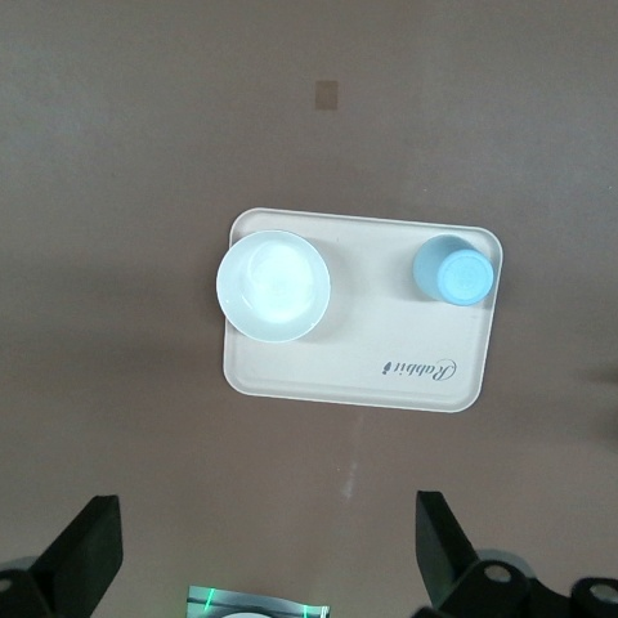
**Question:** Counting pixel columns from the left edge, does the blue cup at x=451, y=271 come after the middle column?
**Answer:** yes

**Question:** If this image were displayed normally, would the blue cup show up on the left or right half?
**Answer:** right

